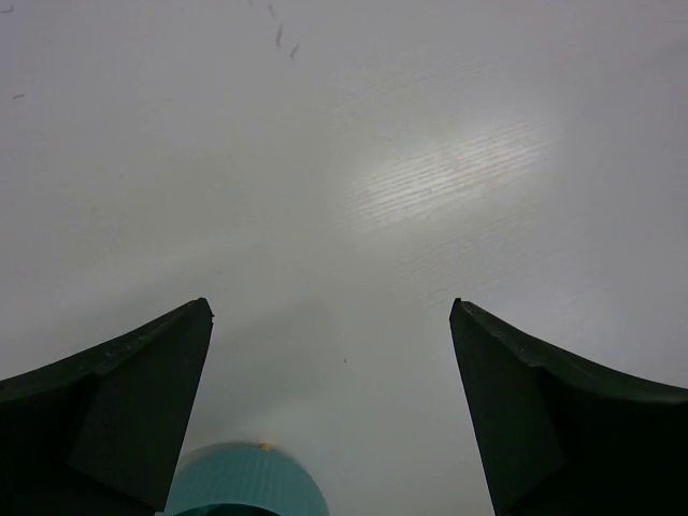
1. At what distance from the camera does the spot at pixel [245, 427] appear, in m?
0.352 m
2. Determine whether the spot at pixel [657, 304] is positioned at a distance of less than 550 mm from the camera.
Yep
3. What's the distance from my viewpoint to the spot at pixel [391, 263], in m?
0.358 m
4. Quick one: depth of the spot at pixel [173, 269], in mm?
341 mm
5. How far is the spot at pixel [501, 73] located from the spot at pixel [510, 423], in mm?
341 mm
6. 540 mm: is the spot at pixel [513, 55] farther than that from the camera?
Nope
